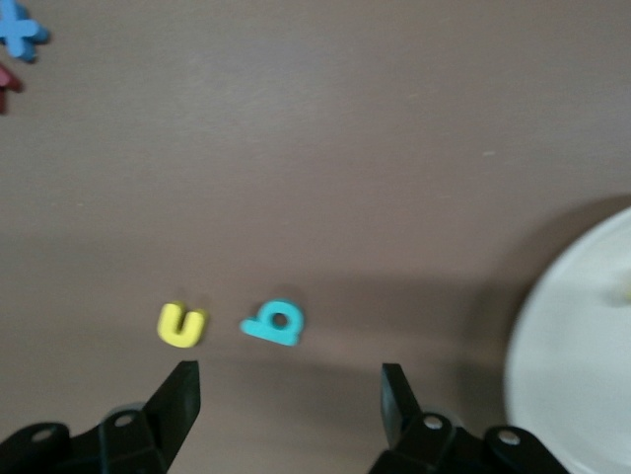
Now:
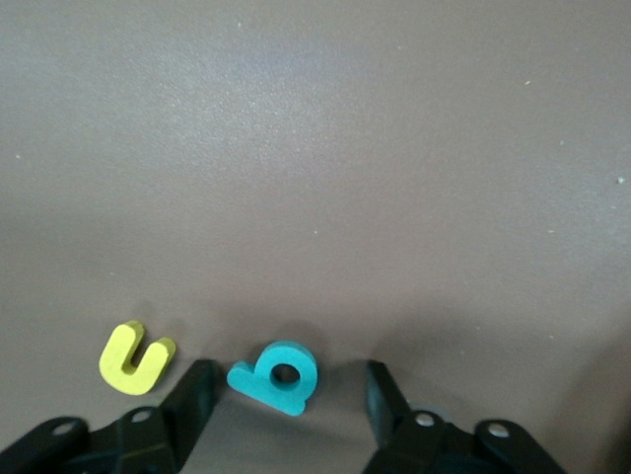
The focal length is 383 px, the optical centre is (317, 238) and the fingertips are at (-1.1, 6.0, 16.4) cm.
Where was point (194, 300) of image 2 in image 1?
[213, 281]
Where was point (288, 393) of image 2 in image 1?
[283, 331]
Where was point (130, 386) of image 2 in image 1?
[182, 342]
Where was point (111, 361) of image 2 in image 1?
[164, 328]
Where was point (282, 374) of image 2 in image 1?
[278, 319]
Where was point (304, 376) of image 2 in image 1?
[293, 319]
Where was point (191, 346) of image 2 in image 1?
[216, 310]
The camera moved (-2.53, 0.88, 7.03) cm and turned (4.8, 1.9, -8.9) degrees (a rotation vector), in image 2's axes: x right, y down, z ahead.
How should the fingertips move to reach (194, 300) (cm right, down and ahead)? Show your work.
Match in image 1: (213, 281)
Lens distortion: small
With the camera's turn undone = (213, 281) rotated by (-4.8, -1.9, 8.9) degrees = (190, 296)
Disparity in x = 190 - 194 = -4 px, too small to triangulate
Depth by eye ~ 15.2 cm
Right of the camera = (x - centre x) * depth / focal length = (194 - 317) * 15.2 / 383 = -4.9 cm
Down from the camera = (y - centre y) * depth / focal length = (300 - 238) * 15.2 / 383 = 2.5 cm
From the fingertips = (right, down, depth) - fingertips = (-4.9, 2.5, 15.2) - (-1.1, 6.0, 16.4) = (-3.8, -3.5, -1.2) cm
Between the fingers? no
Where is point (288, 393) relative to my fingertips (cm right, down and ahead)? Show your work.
Match in image 1: (283, 331)
Lens distortion: small
With the camera's turn undone = (283, 331) rotated by (-4.8, -1.9, 8.9) degrees = (252, 358)
Disparity in x = 252 - 288 = -36 px
Pixels from centre = 252 - 317 = -65 px
Depth = (focal length * move right - pixels from centre * move ahead) / disparity = (383 * (-2.53) - (-65) * 7.03) / (-36) = (-968.99 - (-456.95)) / (-36) = -512.04 / (-36) = 14.2 cm
Right of the camera = (x - centre x) * depth / focal length = (288 - 317) * 14.2 / 383 = -1.1 cm
Down from the camera = (y - centre y) * depth / focal length = (393 - 238) * 14.2 / 383 = 5.7 cm
From the fingertips = (right, down, depth) - fingertips = (-1.1, 5.7, 14.2) - (-1.1, 6.0, 16.4) = (0.0, -0.3, -2.2) cm
Between the fingers? yes
